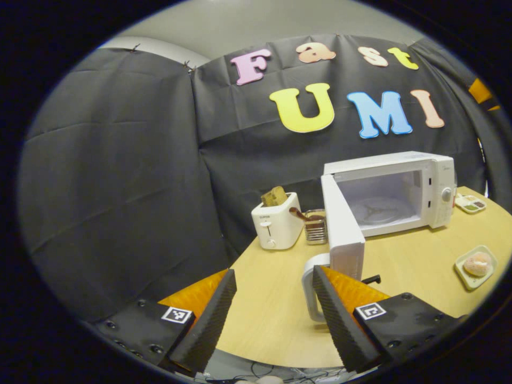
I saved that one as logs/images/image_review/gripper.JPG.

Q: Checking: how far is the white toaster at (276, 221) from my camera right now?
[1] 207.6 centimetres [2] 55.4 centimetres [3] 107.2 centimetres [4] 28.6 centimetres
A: [2]
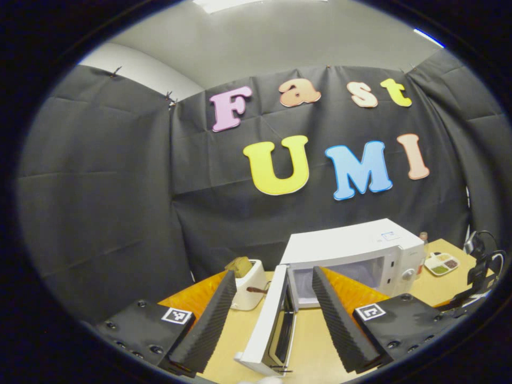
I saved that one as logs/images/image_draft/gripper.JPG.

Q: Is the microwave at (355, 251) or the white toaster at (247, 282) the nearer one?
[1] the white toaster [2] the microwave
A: [2]
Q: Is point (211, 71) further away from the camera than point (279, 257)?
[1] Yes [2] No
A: [1]
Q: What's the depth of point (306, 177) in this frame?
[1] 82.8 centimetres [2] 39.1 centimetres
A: [1]
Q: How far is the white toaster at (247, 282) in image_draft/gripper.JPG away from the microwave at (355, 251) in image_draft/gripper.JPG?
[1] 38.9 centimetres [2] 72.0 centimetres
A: [1]
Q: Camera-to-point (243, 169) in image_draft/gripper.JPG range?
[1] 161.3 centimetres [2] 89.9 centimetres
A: [2]
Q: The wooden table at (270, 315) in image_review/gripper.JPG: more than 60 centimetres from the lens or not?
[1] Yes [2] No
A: [2]
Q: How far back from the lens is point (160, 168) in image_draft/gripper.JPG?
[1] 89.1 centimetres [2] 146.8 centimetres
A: [1]
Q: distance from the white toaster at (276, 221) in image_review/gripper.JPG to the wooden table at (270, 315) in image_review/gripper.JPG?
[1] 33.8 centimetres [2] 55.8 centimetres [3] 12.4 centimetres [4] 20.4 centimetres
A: [1]
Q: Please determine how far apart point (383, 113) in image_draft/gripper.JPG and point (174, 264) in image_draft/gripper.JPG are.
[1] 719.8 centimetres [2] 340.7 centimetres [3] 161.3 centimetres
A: [3]
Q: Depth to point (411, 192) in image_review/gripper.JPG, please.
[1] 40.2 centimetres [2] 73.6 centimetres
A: [1]
